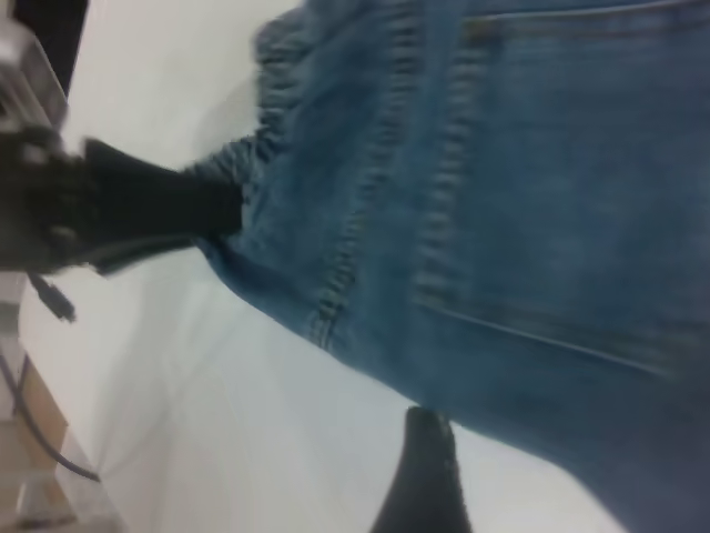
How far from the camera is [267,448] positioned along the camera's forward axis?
1.212 ft

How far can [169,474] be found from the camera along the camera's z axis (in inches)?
17.49

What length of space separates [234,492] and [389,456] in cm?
12.8

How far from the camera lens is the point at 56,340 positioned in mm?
601

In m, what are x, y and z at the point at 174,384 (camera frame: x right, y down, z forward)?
(-0.115, 0.074, 0.447)

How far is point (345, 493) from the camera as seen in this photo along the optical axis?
32.2cm

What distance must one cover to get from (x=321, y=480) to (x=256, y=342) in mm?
88

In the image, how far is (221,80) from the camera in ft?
1.400

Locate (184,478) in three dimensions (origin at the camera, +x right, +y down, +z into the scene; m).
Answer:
(-0.104, 0.130, 0.430)

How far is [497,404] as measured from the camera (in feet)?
0.804

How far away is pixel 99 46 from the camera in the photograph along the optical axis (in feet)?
1.875

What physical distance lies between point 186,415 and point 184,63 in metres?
0.236

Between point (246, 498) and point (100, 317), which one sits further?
point (100, 317)

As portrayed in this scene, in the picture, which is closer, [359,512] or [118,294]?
[359,512]

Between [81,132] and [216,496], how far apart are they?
1.149ft

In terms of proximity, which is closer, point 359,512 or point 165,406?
point 359,512

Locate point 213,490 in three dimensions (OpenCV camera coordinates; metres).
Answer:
(-0.081, 0.130, 0.405)

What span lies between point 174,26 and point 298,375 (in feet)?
0.901

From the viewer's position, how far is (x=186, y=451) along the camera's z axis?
1.410 ft

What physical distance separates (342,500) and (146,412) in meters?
0.201

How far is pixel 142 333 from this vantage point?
1.589 feet
